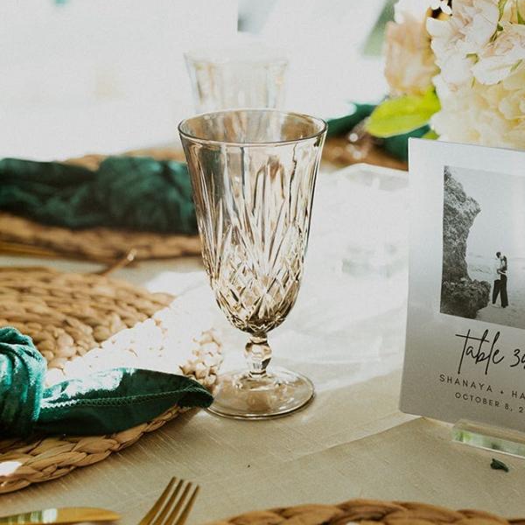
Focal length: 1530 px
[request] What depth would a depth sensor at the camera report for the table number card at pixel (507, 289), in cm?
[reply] 91.9cm
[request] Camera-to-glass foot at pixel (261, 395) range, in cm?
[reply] 97.7cm
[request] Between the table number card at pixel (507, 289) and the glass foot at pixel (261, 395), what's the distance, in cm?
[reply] 18.0cm
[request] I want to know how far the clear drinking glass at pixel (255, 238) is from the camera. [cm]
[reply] 96.1cm
